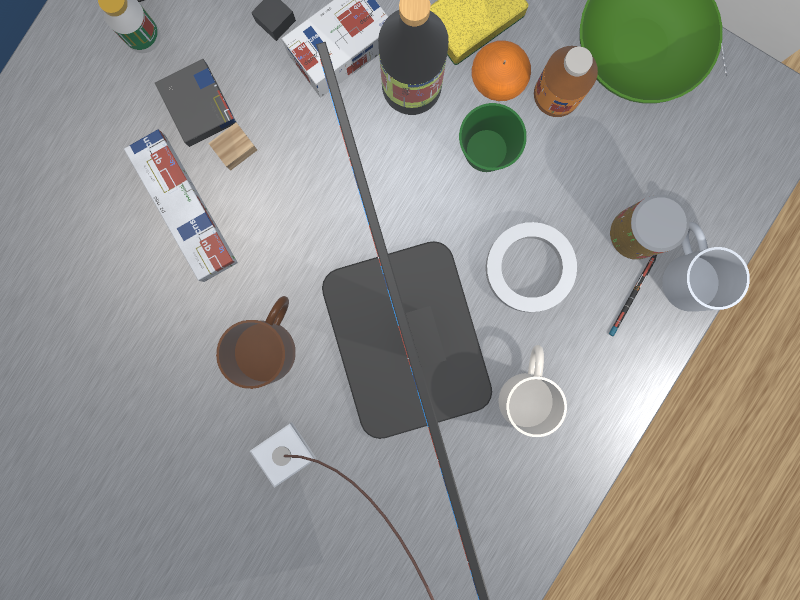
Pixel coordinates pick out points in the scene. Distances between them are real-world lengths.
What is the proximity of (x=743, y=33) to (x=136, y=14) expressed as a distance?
3.819 ft

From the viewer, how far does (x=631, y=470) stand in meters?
2.12

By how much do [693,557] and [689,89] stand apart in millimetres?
1283

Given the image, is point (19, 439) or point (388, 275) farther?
point (19, 439)

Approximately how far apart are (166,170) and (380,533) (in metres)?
0.52

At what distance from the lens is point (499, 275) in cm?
119.8

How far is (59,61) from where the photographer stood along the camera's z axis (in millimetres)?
1232

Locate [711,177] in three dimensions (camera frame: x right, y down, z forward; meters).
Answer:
(0.393, -0.155, 1.225)

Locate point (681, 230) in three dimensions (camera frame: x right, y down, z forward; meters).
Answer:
(0.319, -0.079, 1.101)

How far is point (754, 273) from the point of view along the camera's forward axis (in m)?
2.14

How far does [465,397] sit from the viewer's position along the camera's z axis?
120.7 centimetres

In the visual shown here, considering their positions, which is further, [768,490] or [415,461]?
[768,490]

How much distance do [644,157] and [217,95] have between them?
21.28 inches

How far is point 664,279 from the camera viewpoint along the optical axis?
121.2cm

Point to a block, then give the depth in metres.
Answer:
[233,146], 1.197 metres

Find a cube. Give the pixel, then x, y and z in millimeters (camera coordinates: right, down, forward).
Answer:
(274,17), at (-155, -348, 1197)

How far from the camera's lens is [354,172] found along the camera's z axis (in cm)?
77.6

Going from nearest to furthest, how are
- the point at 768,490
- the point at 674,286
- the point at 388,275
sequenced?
the point at 388,275
the point at 674,286
the point at 768,490

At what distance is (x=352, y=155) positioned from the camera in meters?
0.78
